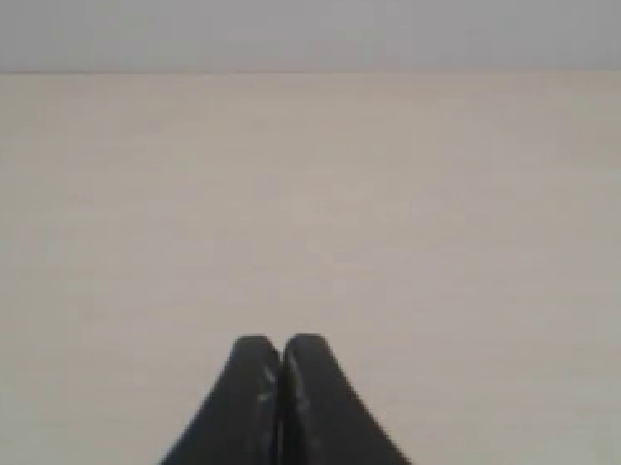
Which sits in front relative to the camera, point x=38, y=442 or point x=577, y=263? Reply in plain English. The nearer one is point x=38, y=442.
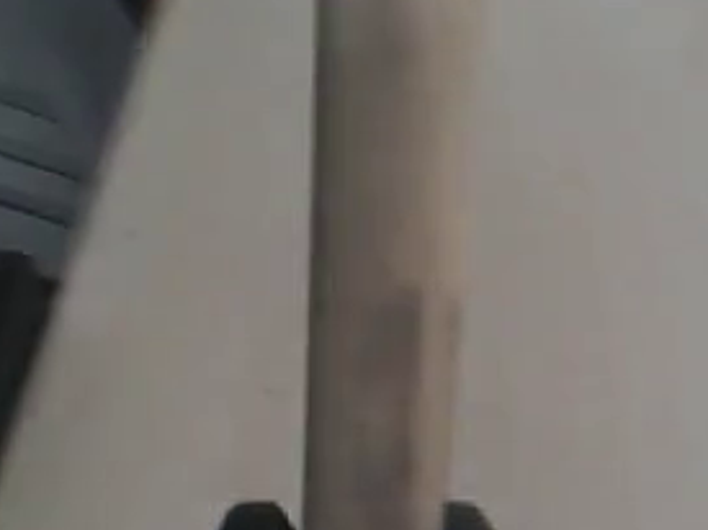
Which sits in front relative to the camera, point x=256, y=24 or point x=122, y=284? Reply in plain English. The nearer one is point x=122, y=284.
